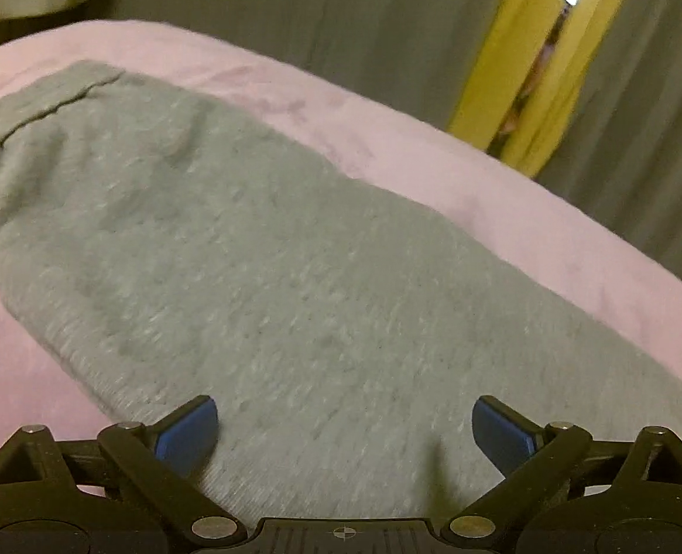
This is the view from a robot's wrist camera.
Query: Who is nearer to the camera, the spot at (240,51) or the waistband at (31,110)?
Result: The waistband at (31,110) is the nearer one.
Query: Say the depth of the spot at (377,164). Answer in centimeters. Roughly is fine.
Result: Maybe 39 cm.
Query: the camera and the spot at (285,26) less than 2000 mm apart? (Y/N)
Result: Y
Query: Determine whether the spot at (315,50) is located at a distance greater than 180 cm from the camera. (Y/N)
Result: N
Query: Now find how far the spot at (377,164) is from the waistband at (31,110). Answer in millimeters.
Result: Straight line: 286 mm.
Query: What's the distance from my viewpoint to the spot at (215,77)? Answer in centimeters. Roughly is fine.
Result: 41 cm.
